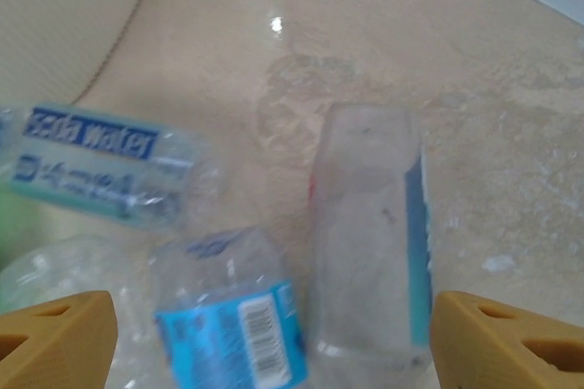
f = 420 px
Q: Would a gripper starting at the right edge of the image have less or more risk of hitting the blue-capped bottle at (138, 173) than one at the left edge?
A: Less
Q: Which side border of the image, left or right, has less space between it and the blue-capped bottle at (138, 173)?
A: Left
